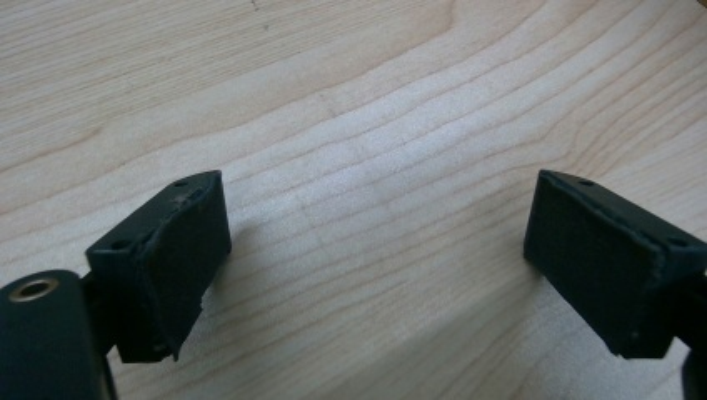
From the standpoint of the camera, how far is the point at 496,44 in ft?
0.433

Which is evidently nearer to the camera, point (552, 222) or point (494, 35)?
point (552, 222)

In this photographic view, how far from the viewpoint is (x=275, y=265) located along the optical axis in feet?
0.321

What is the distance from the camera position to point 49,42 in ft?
0.424

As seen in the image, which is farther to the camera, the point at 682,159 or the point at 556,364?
the point at 682,159

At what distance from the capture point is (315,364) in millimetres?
88

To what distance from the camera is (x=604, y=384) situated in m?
0.087

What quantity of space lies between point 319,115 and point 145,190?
5.7 centimetres

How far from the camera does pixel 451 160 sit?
0.112m

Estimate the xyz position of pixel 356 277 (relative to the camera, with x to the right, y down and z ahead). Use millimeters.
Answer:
(1, 21, 97)

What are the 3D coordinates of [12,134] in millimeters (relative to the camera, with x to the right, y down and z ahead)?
(-108, -21, 113)

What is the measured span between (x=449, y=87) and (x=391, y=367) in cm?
9.0

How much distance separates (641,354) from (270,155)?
0.327 feet

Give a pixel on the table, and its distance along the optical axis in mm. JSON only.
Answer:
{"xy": [376, 100], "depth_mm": 121}

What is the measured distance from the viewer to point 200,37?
0.131m

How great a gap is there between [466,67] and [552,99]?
0.102 feet

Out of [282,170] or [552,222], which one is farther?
[282,170]

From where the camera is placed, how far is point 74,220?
10.2cm
